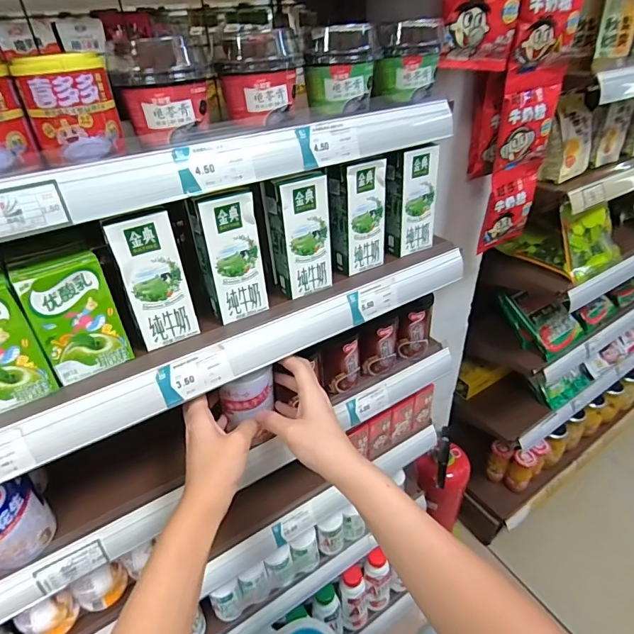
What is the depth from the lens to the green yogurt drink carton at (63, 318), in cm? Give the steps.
Opposite edges: (48, 259), (95, 374)
Actual size parallel to the image plane ≈ 11.1 cm
Size in pixels = √((95 − 48)² + (374 − 259)²) = 124 px
Focal length ≈ 430 px
Distance from the camera = focal length × actual size / size in pixels = 430 × 11.1 / 124 = 38.5 cm
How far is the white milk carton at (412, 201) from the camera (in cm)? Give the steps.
Opposite edges: (412, 148), (407, 255)
Actual size parallel to the image plane ≈ 13.6 cm
Size in pixels = √((412 − 407)² + (255 − 148)²) = 107 px
Distance from the camera = focal length × actual size / size in pixels = 430 × 13.6 / 107 = 54.7 cm
